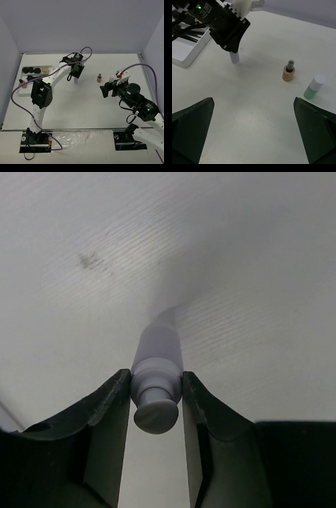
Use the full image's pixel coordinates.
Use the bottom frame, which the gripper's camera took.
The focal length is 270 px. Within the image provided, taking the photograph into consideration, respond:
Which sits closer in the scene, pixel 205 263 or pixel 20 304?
pixel 205 263

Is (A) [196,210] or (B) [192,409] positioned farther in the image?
(A) [196,210]

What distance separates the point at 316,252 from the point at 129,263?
0.463 feet

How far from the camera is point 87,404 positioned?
95 millimetres

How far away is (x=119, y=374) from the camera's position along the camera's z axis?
5.35 inches

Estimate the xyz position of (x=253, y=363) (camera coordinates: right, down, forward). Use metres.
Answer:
(0.075, 0.021, 0.241)

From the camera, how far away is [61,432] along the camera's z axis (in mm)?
64

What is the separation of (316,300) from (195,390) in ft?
0.525

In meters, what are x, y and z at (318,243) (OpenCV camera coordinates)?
(0.111, -0.071, 0.201)

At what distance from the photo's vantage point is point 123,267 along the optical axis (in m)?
0.216

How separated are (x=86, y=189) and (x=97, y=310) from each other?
0.090 meters

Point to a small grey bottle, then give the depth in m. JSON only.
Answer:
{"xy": [157, 368], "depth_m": 0.130}

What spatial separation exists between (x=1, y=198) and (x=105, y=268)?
0.090m

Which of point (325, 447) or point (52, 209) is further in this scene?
point (52, 209)

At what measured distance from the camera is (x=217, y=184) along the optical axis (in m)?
0.191

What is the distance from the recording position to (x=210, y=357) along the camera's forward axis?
9.48 inches

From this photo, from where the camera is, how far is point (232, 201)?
0.194 meters

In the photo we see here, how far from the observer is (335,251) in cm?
20.2
